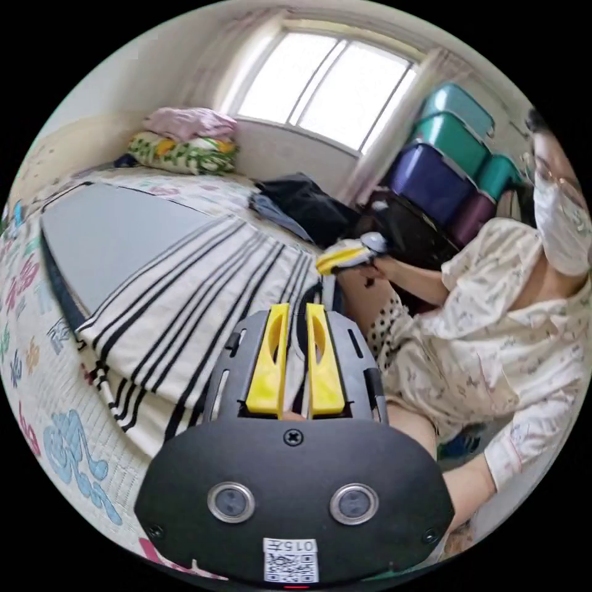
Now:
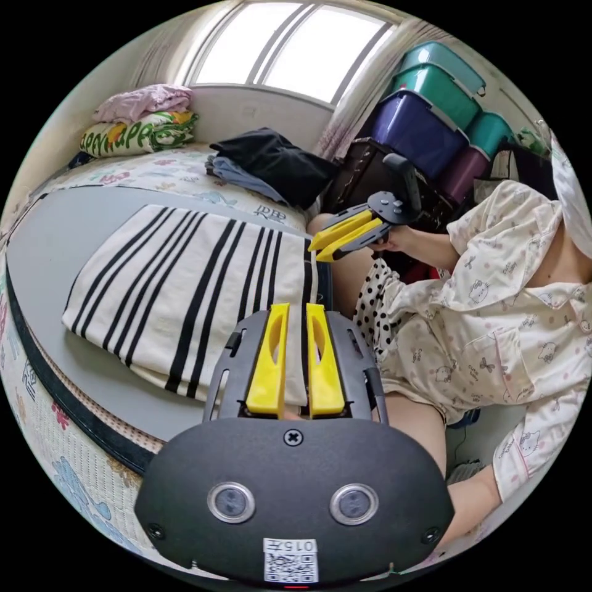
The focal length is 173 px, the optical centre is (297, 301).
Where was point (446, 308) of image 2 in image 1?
[436, 337]
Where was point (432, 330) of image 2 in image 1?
[426, 354]
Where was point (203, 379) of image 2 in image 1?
hidden
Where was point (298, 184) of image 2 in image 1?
[324, 227]
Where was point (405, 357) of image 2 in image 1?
[402, 376]
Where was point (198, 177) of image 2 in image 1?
[240, 209]
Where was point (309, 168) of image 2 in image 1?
[335, 214]
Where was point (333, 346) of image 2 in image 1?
moved
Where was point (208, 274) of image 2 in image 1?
[256, 290]
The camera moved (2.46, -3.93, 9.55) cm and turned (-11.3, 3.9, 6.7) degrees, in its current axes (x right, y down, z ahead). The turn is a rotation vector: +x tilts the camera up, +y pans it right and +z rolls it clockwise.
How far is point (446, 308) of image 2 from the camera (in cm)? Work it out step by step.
In image 1: (436, 337)
Lens distortion: too large to triangulate
Estimated depth: about 27.3 cm
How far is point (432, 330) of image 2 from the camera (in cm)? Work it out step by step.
In image 1: (426, 354)
Lens distortion: too large to triangulate
Estimated depth: about 29.9 cm
